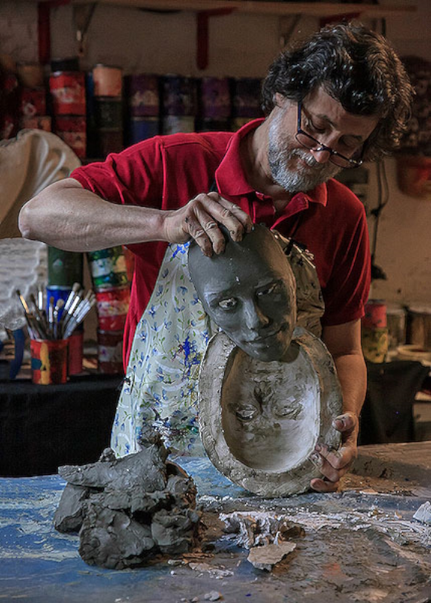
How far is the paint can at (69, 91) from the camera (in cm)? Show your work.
Edge pixels: (67, 71), (67, 115)
True size ≈ 20.4 cm
Apparent size = 115 - 71 = 44 px
Focal length ≈ 800 px
Depth = focal length · true size / apparent size = 800 · 20.4 / 44 = 370.9 cm
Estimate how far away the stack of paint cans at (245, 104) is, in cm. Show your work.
Edge pixels: (235, 78), (236, 130)
True size ≈ 25.7 cm
Apparent size = √((236 - 235)² + (130 - 78)²) = 52 px
Depth = focal length · true size / apparent size = 800 · 25.7 / 52 = 395.4 cm
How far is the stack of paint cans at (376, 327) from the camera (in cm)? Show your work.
Edge pixels: (374, 299), (374, 363)
True size ≈ 29.4 cm
Apparent size = 363 - 299 = 64 px
Depth = focal length · true size / apparent size = 800 · 29.4 / 64 = 367.5 cm
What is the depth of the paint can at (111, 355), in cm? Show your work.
Edge pixels: (110, 331), (110, 374)
True size ≈ 18.4 cm
Apparent size = 374 - 331 = 43 px
Depth = focal length · true size / apparent size = 800 · 18.4 / 43 = 342.3 cm
